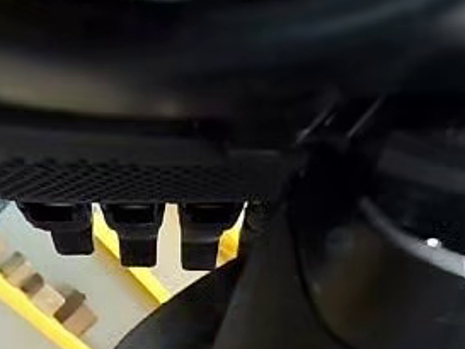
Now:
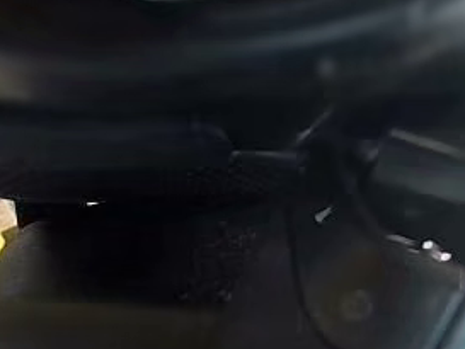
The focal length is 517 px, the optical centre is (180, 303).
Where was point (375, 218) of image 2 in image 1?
on the gripper
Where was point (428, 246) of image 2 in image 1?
moved
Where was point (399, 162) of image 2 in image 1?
on the gripper
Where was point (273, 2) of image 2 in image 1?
on the gripper
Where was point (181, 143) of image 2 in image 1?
on the gripper
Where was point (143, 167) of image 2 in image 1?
on the gripper
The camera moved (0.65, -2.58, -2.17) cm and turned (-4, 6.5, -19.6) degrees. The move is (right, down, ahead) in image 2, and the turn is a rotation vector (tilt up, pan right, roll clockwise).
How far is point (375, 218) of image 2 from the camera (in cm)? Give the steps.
Same point in image 1: it moves with the camera, so can't triangulate
Depth ≈ 6.2 cm
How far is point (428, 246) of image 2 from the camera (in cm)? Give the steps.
Same point in image 1: it moved, so can't triangulate
Depth ≈ 6.0 cm
